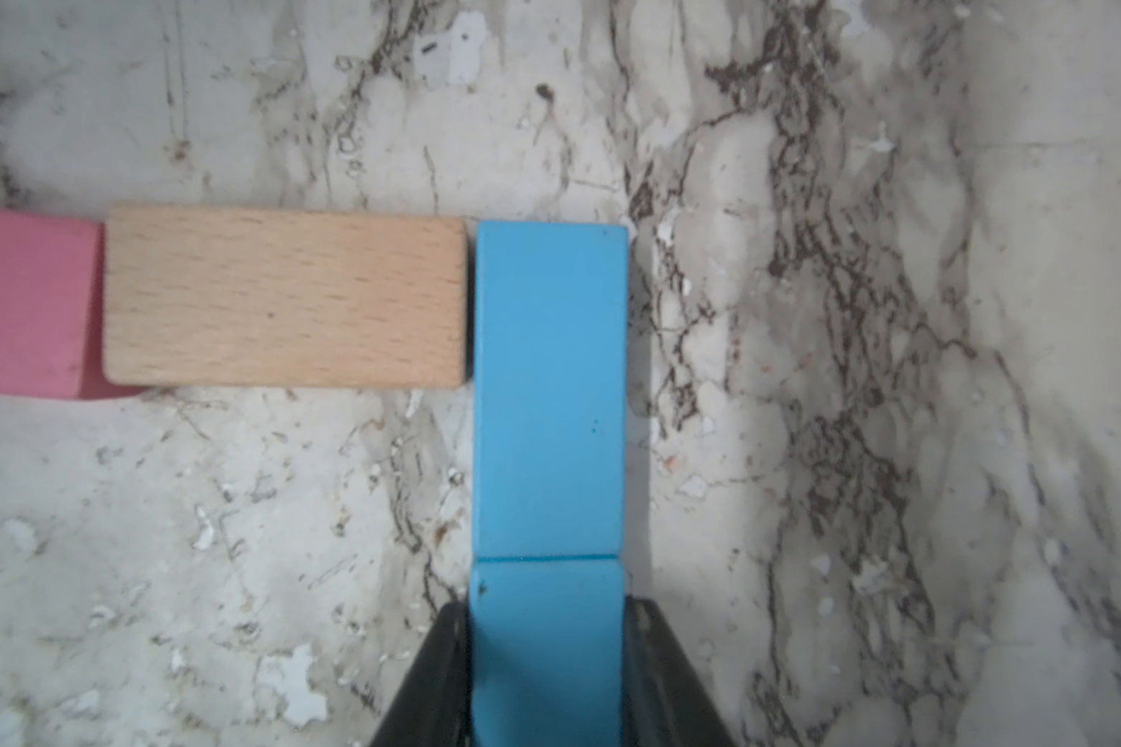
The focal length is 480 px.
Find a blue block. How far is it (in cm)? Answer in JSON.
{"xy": [549, 269], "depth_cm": 8.8}
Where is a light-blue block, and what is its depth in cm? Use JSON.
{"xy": [544, 605], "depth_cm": 8.7}
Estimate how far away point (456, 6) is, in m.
0.10
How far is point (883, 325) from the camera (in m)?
0.11
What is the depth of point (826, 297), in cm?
10.9
